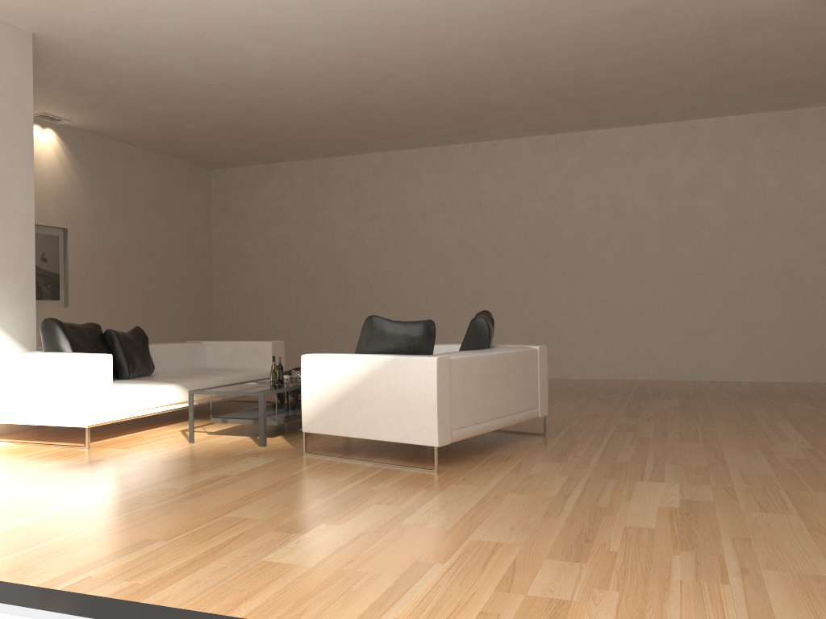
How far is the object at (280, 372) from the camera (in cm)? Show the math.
Edge pixels: (279, 356), (279, 384)
Physical span ≈ 25.4 cm
Apparent span = 384 - 356 = 28 px
Focal length ≈ 720 px
Distance = focal length · physical span / apparent span = 720 · 25.4 / 28 = 653.1 cm
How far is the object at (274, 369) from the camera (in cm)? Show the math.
Edge pixels: (273, 355), (274, 388)
Physical span ≈ 28.5 cm
Apparent span = √((274 - 273)² + (388 - 355)²) = 33 px
Distance = focal length · physical span / apparent span = 720 · 28.5 / 33 = 621.8 cm
